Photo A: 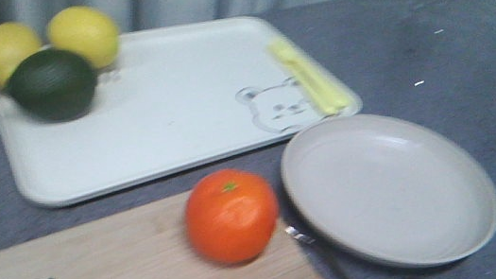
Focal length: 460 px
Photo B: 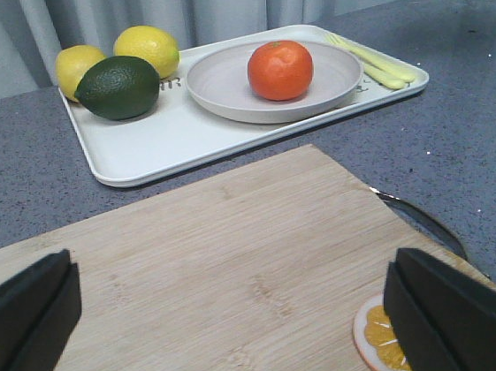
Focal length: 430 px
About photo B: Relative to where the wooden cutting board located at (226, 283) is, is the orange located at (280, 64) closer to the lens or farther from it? Farther
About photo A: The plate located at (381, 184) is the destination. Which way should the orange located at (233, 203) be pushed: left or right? Right
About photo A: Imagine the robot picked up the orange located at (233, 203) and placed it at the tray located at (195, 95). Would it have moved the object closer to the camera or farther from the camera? Farther
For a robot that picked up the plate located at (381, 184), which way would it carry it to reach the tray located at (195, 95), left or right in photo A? Left
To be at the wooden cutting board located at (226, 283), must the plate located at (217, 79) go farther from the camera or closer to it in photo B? Closer
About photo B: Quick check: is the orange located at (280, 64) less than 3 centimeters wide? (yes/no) No
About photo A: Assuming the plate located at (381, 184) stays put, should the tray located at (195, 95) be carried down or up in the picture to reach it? Down
